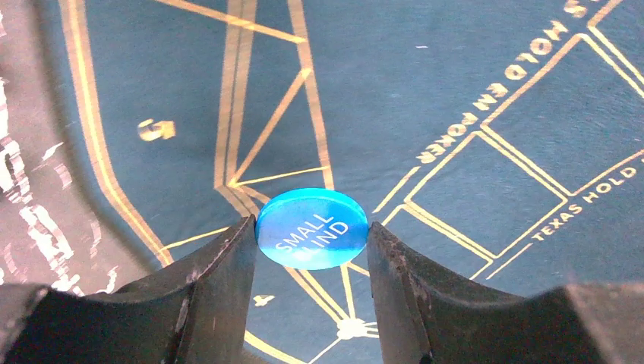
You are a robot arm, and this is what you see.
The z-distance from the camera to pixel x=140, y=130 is 7.4in.
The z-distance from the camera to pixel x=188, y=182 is 8.1in.
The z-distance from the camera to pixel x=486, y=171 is 7.9in.
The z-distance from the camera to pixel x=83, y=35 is 6.6in.
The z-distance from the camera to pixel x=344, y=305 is 10.1in.
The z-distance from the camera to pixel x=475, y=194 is 8.2in.
